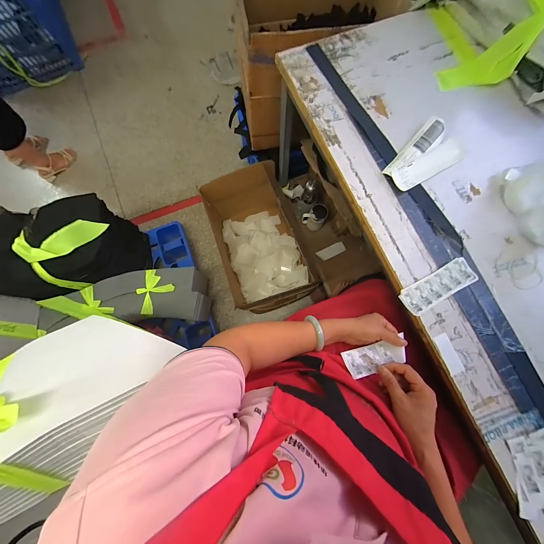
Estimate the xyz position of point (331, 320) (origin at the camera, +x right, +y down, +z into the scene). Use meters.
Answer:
(0.117, 0.094, 0.460)

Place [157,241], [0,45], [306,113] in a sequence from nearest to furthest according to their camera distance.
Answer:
[306,113] < [157,241] < [0,45]

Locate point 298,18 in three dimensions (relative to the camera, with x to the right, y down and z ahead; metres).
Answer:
(0.099, -0.956, 0.890)

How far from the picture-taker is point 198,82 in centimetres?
147.3

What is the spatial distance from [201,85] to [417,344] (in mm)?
1794

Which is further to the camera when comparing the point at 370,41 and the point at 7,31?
the point at 7,31

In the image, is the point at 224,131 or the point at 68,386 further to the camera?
the point at 224,131

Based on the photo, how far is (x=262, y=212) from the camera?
128.8cm

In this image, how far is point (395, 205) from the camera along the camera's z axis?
1.728ft

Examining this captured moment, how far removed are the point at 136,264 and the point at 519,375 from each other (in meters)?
1.239

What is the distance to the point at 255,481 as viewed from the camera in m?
0.177

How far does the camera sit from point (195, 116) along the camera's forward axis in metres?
1.464

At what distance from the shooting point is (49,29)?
52.52 inches

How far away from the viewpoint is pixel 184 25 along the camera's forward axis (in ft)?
5.659

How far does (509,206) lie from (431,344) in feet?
1.125

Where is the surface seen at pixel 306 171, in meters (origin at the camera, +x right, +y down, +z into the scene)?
(0.162, -0.480, 1.123)

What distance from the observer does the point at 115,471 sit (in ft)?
0.488

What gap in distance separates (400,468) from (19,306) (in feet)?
3.867

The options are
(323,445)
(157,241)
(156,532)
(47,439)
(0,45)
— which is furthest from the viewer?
(0,45)

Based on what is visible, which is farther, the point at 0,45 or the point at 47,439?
the point at 0,45

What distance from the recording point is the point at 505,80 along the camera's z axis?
1.853 ft

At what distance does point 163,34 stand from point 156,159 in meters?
1.157

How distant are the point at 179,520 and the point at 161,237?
1160 mm
